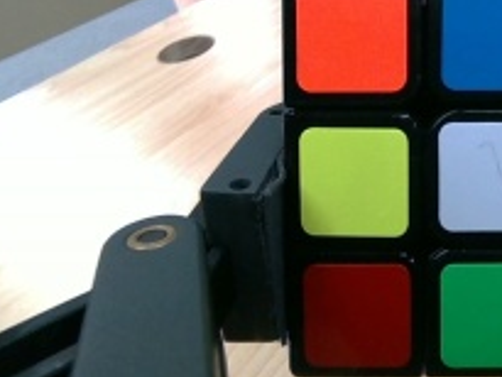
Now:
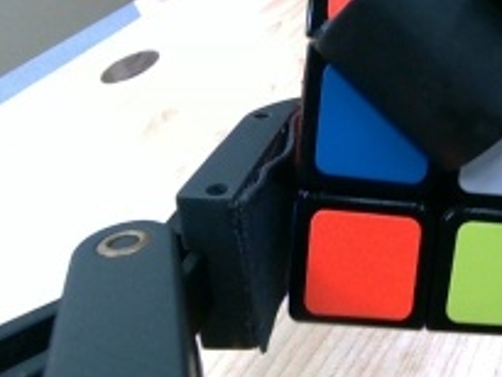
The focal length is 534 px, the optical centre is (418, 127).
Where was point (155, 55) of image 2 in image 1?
[210, 40]
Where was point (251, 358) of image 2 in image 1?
hidden
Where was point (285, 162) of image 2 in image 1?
on the gripper
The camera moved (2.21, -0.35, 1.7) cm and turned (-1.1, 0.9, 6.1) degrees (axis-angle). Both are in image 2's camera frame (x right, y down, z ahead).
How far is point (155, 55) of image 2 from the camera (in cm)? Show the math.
Same point in image 1: (210, 40)
Lens distortion: small
Corrected for the turn = (210, 40) rotated by (1.1, -0.9, -6.1) degrees = (191, 52)
Parallax in x = 191 - 155 = 36 px
Pixels from centre = 191 - 418 = -227 px
Depth = (focal length * move right - pixels from centre * move ahead) / parallax = (534 * 2.21 - (-227) * 1.7) / 36 = (1180.14 - (-385.9)) / 36 = 1566.04 / 36 = 43.5 cm
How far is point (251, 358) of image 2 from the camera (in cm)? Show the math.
Same point in image 1: hidden, so can't triangulate
Depth by eye: about 20.0 cm
